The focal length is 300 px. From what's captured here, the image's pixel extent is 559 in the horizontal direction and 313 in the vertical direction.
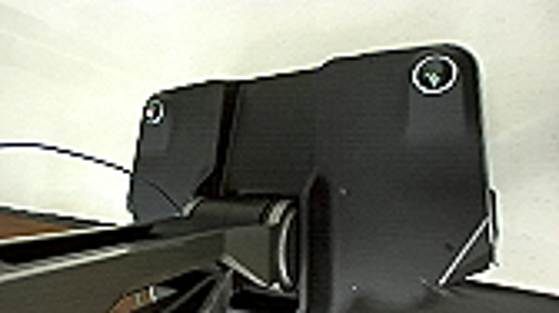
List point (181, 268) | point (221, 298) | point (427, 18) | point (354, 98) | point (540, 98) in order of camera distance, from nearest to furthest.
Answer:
point (221, 298)
point (181, 268)
point (354, 98)
point (540, 98)
point (427, 18)

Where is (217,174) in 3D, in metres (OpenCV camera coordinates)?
(-0.113, 0.035, 0.559)

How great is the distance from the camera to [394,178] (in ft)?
1.371

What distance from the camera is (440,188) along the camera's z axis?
395 mm

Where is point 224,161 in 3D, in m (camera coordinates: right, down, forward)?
(-0.103, 0.010, 0.572)

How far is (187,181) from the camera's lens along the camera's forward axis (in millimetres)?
574

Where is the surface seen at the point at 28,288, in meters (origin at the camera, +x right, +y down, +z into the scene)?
(-0.140, 0.074, 0.167)

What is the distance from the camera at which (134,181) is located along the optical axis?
0.637 metres

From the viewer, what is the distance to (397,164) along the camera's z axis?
0.420 metres

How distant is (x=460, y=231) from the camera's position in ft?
1.234

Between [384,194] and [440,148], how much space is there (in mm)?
97

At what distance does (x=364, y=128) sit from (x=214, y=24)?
2.328 ft

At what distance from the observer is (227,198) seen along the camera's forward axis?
45.3cm

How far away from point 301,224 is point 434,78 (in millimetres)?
272

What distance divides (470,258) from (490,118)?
371 mm

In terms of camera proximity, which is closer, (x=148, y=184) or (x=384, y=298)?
(x=384, y=298)

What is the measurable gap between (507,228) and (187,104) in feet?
2.227

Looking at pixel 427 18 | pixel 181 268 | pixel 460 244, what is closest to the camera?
pixel 181 268

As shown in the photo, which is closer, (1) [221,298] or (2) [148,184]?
(1) [221,298]

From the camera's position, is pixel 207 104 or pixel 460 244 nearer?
pixel 460 244

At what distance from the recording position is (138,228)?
332 mm

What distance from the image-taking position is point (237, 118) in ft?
1.973

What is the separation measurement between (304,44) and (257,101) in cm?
31.4
